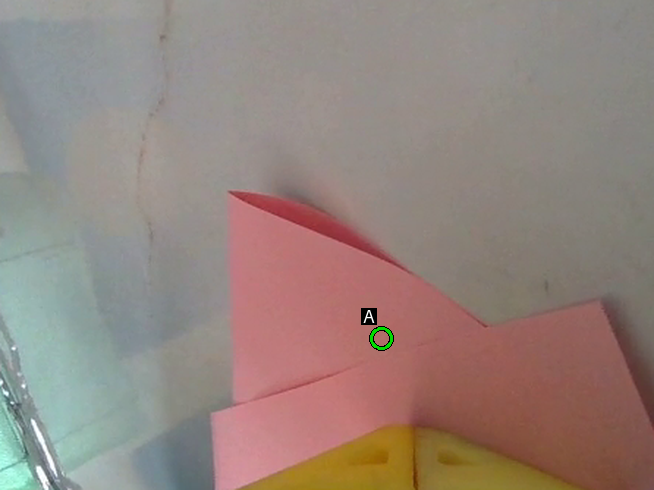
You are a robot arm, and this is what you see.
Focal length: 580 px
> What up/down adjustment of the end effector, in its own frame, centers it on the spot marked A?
Up by 2.1cm.
